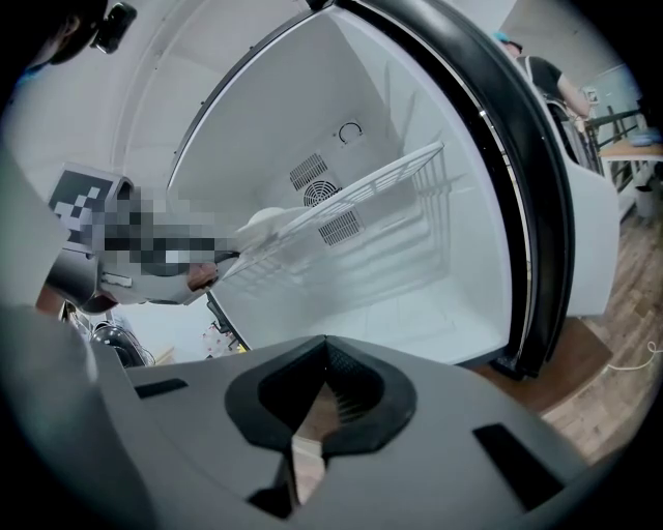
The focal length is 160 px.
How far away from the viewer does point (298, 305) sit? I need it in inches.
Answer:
16 inches
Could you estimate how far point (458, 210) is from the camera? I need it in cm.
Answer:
14 centimetres
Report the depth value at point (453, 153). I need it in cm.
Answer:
9 centimetres
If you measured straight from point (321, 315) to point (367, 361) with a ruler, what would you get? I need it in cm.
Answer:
35 centimetres
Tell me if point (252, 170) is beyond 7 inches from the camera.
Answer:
yep
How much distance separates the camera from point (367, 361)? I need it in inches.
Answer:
3 inches
